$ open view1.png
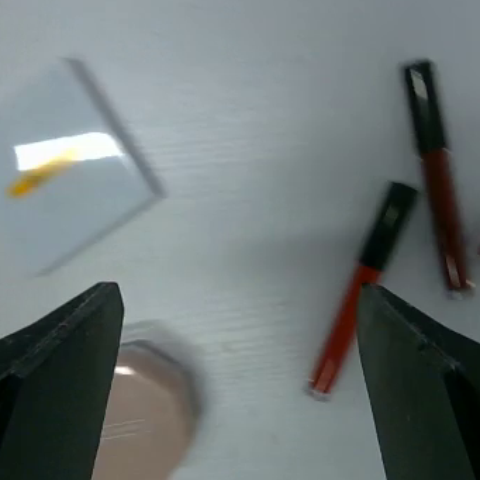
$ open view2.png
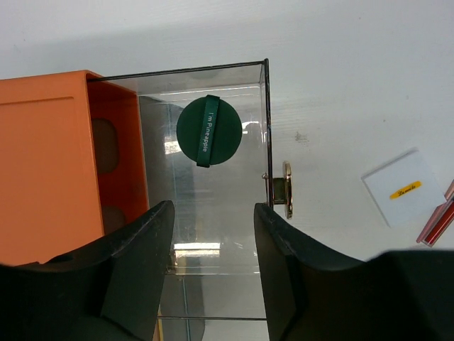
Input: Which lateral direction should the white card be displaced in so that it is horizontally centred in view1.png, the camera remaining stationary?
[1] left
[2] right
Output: 2
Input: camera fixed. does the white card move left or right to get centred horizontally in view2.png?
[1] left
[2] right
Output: 1
